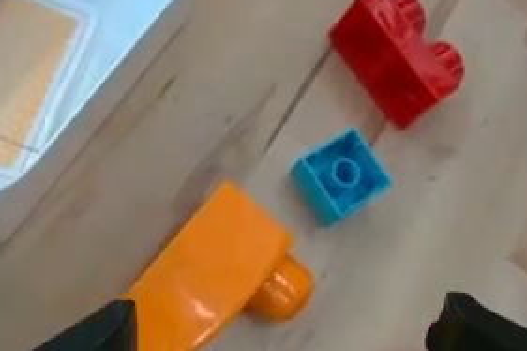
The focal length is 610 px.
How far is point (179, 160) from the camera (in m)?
0.279
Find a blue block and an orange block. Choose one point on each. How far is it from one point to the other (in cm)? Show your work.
Blue block: at (338, 177), depth ≈ 27.8 cm
Orange block: at (216, 274), depth ≈ 23.6 cm
Gap in the image plane ≈ 6.8 cm
Depth gap = 27.8 - 23.6 = 4.2 cm
Distance = √(gap in the image plane² + depth gap²) = √(6.8² + 4.2²) = 8.0 cm
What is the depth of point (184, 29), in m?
0.298
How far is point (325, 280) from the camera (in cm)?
27.9
